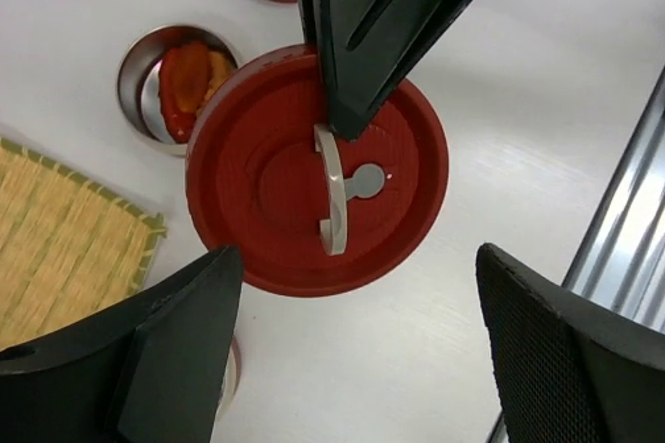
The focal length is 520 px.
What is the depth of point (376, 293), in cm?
47.6
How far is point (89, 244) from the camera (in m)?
0.472
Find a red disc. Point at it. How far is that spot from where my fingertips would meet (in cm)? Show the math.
Where the fingertips would meet: pixel (354, 257), depth ~ 14.9 cm
Red disc: pixel (255, 166), depth ~ 21.6 cm
Ahead = object depth - fingertip depth = 21.6 - 14.9 = 6.7 cm
Right of the fingertips ~ -4.1 cm
Down from the fingertips ~ -2.9 cm
Straight-line distance = sqrt(ahead**2 + right**2 + down**2) = sqrt(6.7**2 + (-4.1)**2 + (-2.9)**2) = 8.4 cm
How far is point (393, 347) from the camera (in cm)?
47.1
